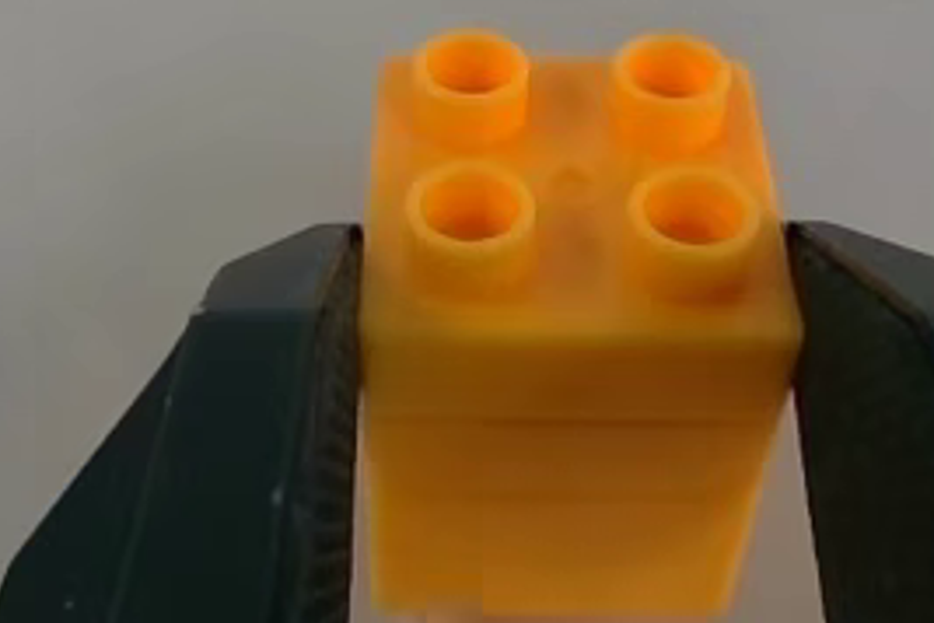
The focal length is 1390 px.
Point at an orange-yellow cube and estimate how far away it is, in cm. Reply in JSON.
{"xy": [578, 323], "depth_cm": 9.3}
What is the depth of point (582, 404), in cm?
9.7
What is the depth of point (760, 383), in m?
0.095
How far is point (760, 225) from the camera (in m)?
0.100
